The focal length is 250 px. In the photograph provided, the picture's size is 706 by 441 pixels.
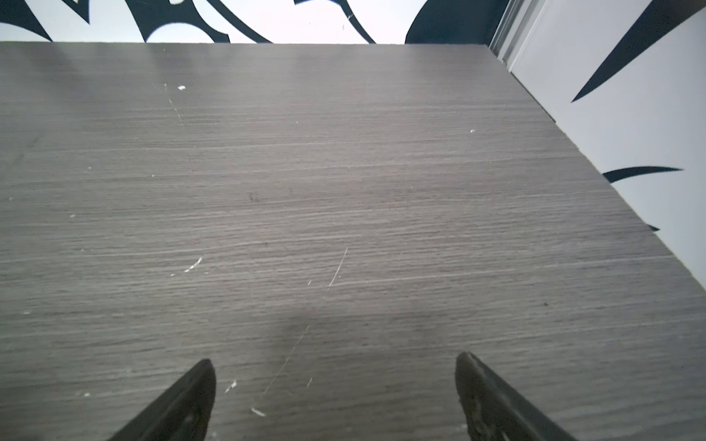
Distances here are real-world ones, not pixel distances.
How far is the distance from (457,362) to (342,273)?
8.0 centimetres

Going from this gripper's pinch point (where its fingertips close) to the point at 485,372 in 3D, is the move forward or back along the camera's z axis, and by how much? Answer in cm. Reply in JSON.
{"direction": "back", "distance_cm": 1.7}

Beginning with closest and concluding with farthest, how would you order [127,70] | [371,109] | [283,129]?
1. [283,129]
2. [371,109]
3. [127,70]

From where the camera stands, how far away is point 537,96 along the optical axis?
1.112 feet

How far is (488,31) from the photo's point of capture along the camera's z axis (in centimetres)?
37.6

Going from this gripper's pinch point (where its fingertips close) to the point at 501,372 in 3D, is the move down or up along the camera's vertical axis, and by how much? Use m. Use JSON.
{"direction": "down", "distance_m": 0.025}

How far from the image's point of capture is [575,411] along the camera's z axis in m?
0.122

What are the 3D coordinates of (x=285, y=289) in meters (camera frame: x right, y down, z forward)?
(-0.034, 0.039, 0.151)

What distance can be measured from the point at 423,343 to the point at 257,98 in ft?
0.870

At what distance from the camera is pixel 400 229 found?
0.178 m

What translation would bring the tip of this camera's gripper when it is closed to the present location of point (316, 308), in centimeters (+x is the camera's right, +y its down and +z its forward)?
(-1.4, -0.2, 5.2)

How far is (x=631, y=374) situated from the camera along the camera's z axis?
132 mm

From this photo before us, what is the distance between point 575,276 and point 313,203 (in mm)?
184

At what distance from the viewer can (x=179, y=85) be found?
280 millimetres

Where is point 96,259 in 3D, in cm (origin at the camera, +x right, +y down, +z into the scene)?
(-15.8, 2.3, 15.9)

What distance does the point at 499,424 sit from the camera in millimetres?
69

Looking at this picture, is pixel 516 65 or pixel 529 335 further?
pixel 516 65

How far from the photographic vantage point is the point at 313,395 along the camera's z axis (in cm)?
12.3

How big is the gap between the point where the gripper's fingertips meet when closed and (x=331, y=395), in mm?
42

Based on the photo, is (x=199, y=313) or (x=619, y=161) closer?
(x=199, y=313)

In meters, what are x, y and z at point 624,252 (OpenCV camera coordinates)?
(0.201, 0.021, 0.175)

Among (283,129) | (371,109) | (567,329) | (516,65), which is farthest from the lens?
(516,65)

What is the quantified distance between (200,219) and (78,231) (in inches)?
3.19

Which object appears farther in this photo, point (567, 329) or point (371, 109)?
point (371, 109)

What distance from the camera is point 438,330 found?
141 millimetres

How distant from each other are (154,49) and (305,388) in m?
0.438

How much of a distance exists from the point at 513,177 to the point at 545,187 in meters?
0.025
